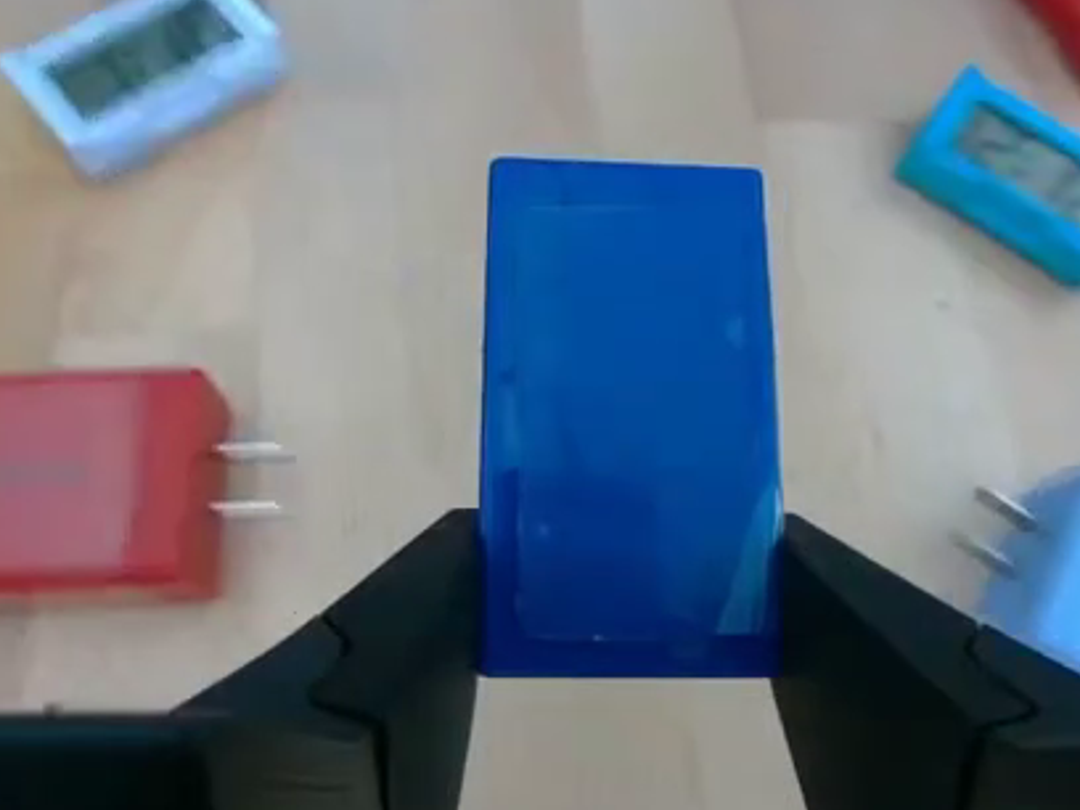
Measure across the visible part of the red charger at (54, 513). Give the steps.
Actual size ≈ 4.5 cm
Opposite edges: (54, 371), (54, 594)
Size in pixels = 594 - 371 = 223 px
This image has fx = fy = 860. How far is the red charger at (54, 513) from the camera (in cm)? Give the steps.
Depth = focal length * actual size / size in pixels = 860 * 4.5 / 223 = 17.4 cm
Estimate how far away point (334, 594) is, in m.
0.189
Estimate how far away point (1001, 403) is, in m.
0.220
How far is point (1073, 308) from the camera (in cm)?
23.2
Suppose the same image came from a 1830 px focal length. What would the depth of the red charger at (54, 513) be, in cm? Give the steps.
Depth = focal length * actual size / size in pixels = 1830 * 4.5 / 223 = 36.9 cm
